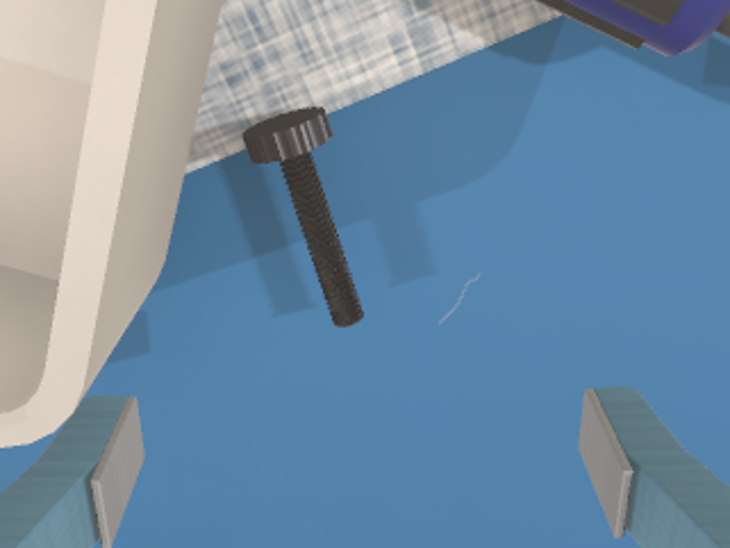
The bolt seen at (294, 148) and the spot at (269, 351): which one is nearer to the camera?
The bolt seen at (294, 148).
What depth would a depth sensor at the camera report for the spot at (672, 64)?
196 mm.
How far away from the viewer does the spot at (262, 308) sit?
225 mm.
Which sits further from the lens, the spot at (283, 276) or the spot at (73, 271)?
The spot at (283, 276).
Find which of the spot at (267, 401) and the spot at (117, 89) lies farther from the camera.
The spot at (267, 401).
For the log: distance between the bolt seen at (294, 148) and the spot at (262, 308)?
54 mm.
